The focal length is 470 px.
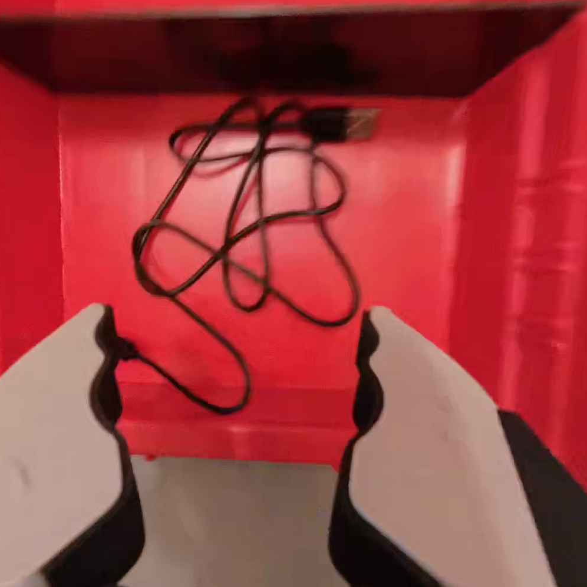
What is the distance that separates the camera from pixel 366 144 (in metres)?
0.228

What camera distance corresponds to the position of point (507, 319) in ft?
0.596

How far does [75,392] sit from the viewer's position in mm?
86

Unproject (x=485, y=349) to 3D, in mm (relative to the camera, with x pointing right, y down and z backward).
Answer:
(74, 24, -196)

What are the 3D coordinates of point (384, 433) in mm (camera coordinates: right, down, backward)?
(16, 25, -84)

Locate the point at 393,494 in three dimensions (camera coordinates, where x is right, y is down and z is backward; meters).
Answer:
(0.015, 0.031, -0.072)

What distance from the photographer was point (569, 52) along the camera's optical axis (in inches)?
6.31

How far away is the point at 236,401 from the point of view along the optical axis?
0.670 ft

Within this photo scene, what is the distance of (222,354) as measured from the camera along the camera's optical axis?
224mm

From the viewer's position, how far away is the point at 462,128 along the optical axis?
0.227 meters

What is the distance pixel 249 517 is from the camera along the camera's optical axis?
22.9 centimetres

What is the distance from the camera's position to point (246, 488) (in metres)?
0.228
